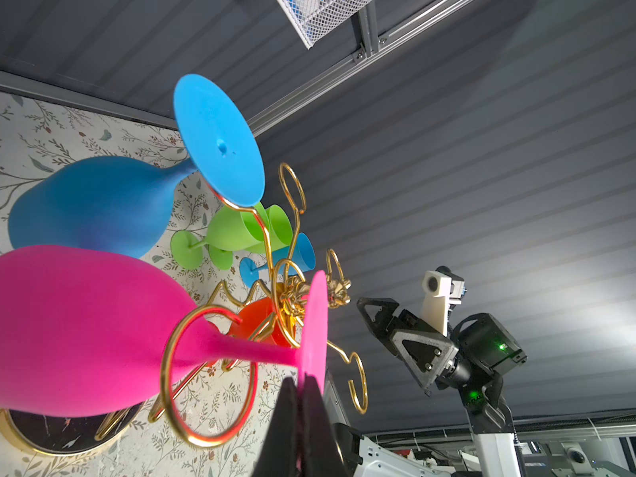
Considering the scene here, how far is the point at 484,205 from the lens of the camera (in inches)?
27.74

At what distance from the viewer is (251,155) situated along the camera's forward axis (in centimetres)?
18.2

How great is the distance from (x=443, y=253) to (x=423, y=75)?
430mm

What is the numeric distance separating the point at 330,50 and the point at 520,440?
1.07 metres

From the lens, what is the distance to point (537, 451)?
29.54 inches

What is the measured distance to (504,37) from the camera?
0.64 metres

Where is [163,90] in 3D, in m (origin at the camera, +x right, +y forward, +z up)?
(-0.305, 0.505, 0.275)

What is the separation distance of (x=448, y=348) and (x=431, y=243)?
1.421 ft

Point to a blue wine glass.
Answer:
(93, 207)

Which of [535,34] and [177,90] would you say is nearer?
[177,90]

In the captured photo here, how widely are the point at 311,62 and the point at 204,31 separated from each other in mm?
297

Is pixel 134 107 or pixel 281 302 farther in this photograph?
pixel 134 107

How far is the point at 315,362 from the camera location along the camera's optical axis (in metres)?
0.10

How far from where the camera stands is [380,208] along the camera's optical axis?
0.77 m

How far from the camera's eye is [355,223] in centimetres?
79.6

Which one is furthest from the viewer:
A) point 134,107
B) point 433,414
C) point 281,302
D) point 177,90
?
point 433,414

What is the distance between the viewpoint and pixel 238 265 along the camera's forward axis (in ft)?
2.07

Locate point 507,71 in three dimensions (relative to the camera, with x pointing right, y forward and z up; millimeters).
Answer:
(431, 648, 360)
